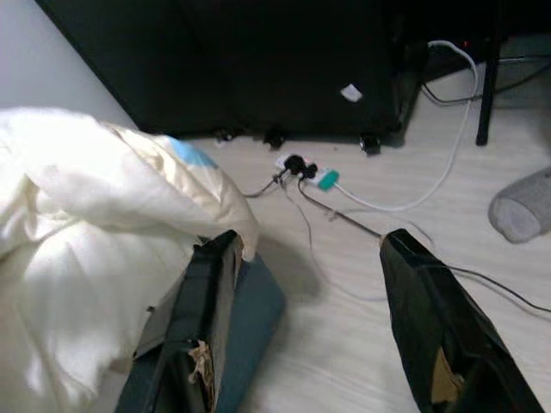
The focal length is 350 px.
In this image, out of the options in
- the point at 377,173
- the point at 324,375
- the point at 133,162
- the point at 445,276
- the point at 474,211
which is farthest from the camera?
the point at 377,173

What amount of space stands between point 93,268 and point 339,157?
27.23 inches

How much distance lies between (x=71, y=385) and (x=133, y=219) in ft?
0.513

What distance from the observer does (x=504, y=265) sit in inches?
23.85

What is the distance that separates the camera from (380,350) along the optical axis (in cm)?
57.7

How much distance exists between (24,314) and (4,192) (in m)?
0.103

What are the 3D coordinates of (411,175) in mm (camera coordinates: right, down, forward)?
(306, -58, 791)

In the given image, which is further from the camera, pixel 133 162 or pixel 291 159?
pixel 291 159

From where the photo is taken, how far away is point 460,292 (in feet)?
0.238

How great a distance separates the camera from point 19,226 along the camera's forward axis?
29.5cm

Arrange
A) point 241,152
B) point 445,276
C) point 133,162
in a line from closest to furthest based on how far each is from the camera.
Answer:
point 445,276 < point 133,162 < point 241,152

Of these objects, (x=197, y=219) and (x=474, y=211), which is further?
(x=474, y=211)

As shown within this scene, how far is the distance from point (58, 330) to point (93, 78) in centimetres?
99.1

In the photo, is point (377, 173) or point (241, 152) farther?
point (241, 152)

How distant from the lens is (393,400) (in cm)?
52.6

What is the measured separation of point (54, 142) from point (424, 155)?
74.9cm

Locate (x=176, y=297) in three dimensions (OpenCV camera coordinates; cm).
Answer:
(-2.1, 2.0, 7.2)

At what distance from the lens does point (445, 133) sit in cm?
83.2

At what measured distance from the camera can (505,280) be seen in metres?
0.588

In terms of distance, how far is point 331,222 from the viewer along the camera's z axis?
786mm

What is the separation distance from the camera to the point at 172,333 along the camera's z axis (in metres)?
0.065

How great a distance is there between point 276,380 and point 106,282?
386mm

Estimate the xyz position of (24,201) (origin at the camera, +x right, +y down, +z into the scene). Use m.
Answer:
(-0.217, 0.000, 0.299)
